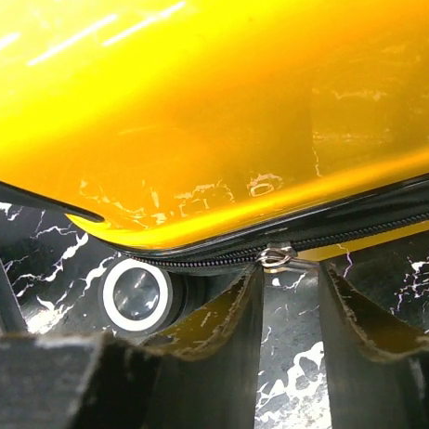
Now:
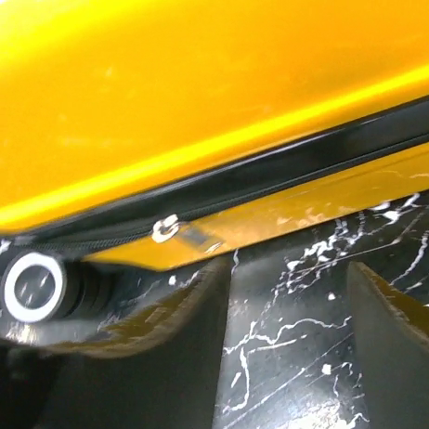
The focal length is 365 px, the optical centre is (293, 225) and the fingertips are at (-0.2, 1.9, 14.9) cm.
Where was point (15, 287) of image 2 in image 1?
[114, 298]
